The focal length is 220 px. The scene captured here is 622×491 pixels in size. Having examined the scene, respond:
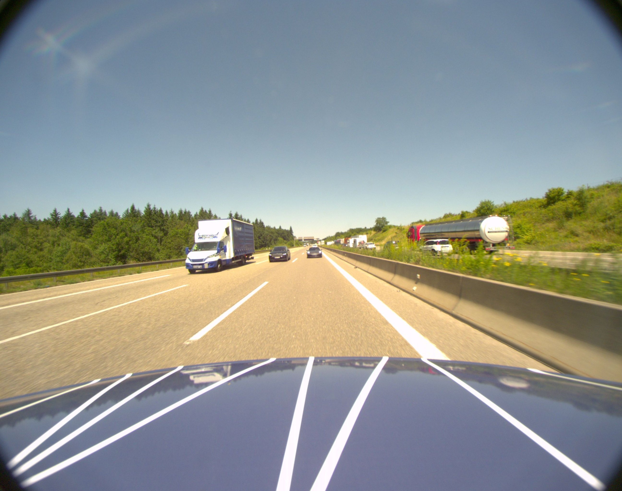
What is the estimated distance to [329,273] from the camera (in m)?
12.5

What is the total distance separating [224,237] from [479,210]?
154ft

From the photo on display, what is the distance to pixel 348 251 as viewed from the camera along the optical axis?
20.4m

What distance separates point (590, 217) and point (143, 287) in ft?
133

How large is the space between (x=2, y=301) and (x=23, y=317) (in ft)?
18.2

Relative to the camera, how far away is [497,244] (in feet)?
60.4

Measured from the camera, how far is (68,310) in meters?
6.58

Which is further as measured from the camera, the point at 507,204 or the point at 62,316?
the point at 507,204

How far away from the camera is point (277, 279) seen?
1087cm

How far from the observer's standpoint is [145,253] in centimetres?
6816

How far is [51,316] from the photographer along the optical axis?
6.02 metres

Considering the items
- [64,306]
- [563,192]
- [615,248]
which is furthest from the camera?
[563,192]

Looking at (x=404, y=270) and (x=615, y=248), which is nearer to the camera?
(x=404, y=270)

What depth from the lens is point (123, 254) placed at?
63539 millimetres

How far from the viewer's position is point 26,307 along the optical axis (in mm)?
7288

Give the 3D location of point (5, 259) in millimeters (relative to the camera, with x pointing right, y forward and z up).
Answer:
(-69370, 49466, -2556)

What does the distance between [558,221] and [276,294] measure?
34.4 metres

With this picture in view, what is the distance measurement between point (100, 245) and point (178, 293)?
2744 inches

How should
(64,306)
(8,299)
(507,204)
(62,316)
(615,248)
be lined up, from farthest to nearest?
(507,204)
(615,248)
(8,299)
(64,306)
(62,316)

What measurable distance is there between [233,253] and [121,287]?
704 cm

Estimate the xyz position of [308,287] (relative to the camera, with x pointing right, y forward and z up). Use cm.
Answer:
(-17, 855, -155)

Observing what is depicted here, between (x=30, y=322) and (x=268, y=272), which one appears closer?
(x=30, y=322)

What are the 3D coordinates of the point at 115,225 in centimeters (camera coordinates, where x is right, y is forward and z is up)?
(-5678, 6291, 644)
